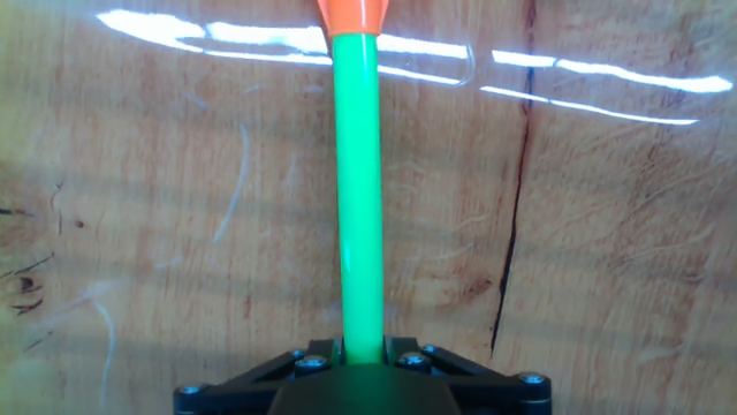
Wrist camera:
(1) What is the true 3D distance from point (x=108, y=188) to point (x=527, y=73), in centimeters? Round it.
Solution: 20 centimeters
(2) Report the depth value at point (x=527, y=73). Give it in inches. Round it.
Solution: 10 inches
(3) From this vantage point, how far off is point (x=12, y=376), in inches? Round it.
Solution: 10 inches
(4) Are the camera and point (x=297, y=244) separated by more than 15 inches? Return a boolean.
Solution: False
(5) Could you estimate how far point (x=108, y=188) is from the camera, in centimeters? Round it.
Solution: 24 centimeters
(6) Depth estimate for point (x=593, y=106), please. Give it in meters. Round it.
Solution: 0.25 meters
